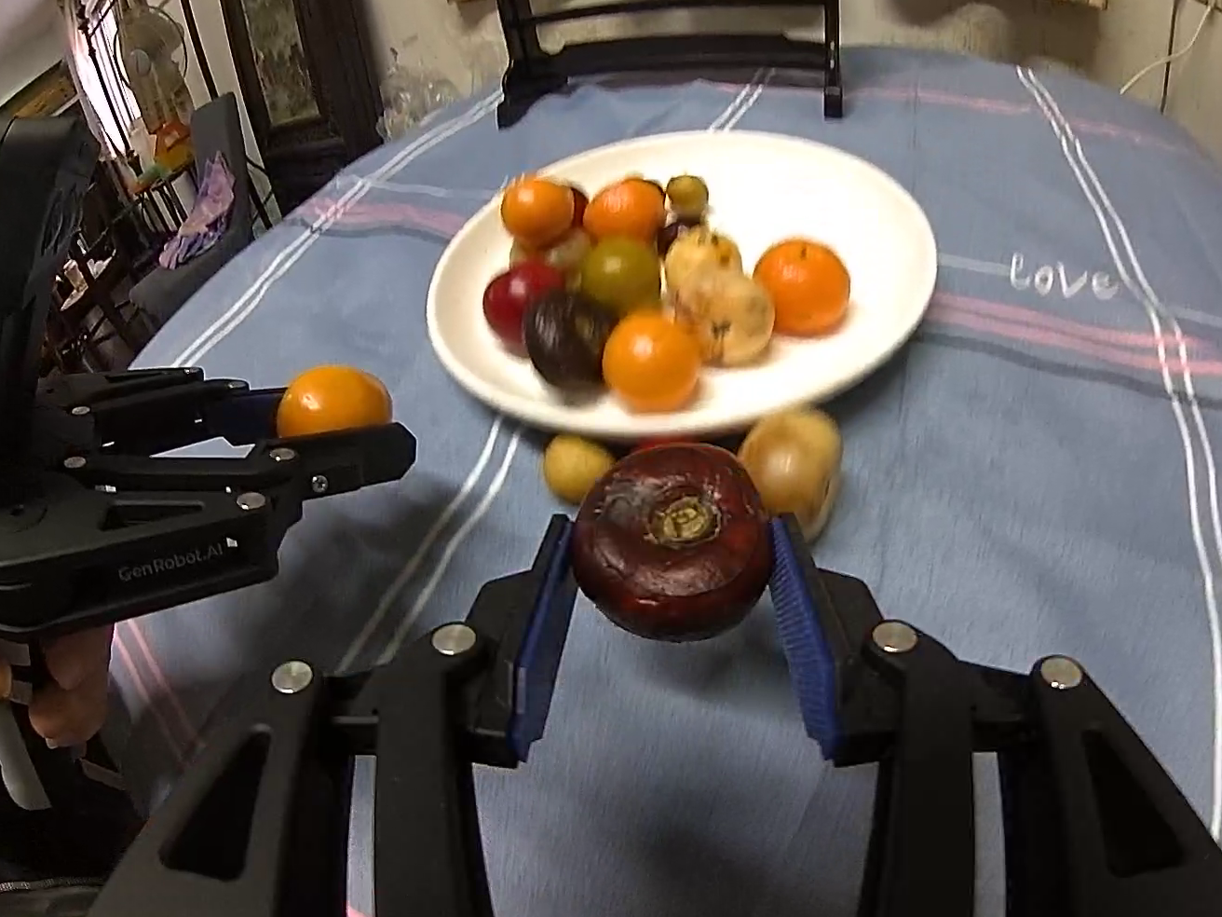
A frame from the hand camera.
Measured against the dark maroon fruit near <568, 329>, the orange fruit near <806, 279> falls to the right in the image.
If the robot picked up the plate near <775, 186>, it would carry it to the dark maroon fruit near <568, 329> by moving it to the left in the frame.
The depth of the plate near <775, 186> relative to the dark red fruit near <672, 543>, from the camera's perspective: farther.
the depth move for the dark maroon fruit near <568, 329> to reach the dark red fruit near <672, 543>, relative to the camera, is closer
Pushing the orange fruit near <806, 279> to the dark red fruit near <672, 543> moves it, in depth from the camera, closer
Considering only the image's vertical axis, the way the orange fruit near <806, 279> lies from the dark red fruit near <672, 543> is up.
